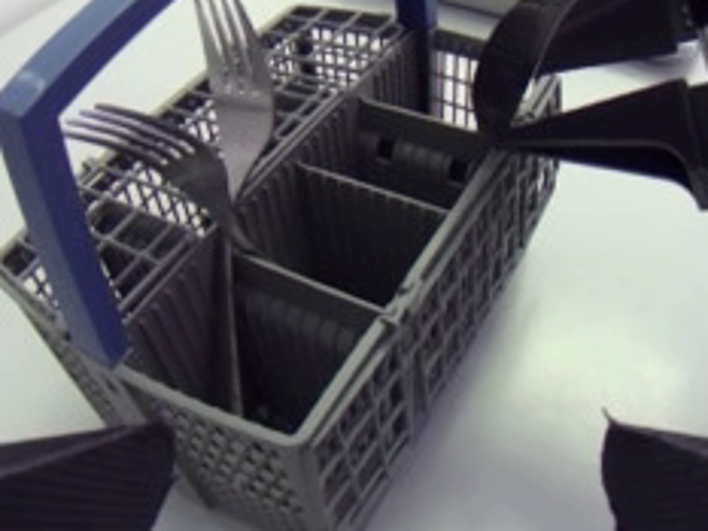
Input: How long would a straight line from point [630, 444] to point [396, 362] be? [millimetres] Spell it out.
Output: one hundred twenty-six millimetres
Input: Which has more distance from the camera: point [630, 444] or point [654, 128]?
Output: point [654, 128]
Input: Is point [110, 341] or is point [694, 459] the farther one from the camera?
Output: point [110, 341]
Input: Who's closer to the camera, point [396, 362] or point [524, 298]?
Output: point [396, 362]
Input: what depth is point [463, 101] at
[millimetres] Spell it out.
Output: three hundred forty-two millimetres
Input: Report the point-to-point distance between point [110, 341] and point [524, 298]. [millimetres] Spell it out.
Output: two hundred thirty millimetres
